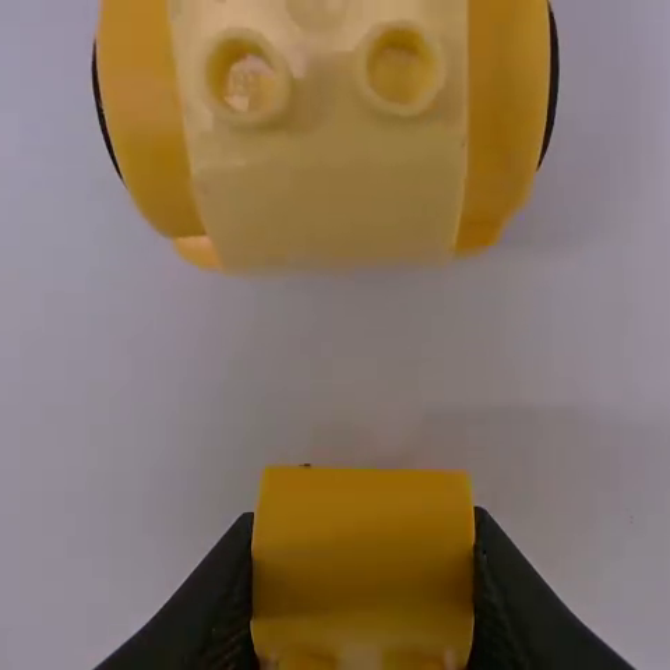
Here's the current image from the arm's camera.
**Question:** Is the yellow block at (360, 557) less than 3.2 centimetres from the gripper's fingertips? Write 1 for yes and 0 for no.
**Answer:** 1

